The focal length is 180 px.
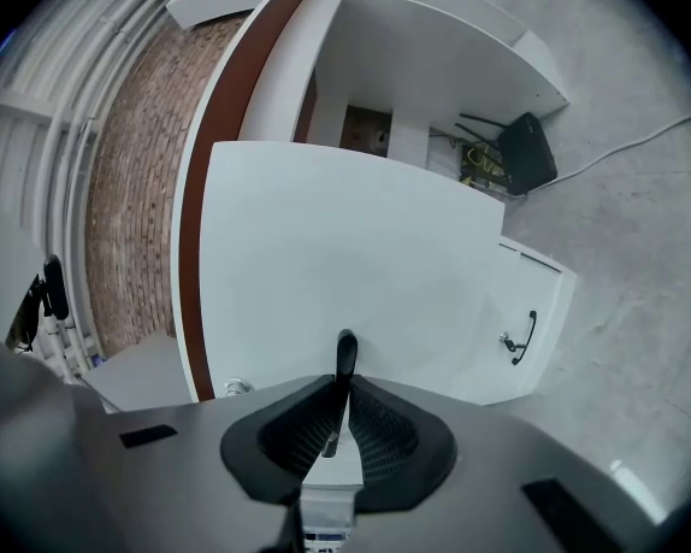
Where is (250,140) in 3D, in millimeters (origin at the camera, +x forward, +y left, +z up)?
(190, 120, 177)

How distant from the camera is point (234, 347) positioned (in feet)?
0.300

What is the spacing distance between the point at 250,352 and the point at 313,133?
2.361ft

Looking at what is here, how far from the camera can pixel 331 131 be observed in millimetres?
553

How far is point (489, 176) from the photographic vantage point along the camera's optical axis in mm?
544

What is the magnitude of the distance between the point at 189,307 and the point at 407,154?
0.737 meters

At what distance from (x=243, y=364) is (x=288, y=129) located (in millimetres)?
261

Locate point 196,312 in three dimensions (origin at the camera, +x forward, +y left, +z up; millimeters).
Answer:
(179, 178, -41)

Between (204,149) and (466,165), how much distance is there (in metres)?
0.864

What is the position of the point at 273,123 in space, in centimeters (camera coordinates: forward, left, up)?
(18.8, 9.1, 19.8)

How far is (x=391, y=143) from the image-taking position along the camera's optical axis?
561 millimetres

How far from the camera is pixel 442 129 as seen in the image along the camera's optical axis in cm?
56.0

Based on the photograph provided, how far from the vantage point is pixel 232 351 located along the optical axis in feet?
0.305

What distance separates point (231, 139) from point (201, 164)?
0.217 feet

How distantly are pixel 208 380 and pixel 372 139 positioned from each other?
889 millimetres

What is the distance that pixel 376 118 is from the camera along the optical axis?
61.4cm

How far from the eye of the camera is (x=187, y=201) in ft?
0.470

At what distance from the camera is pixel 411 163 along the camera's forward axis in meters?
0.583
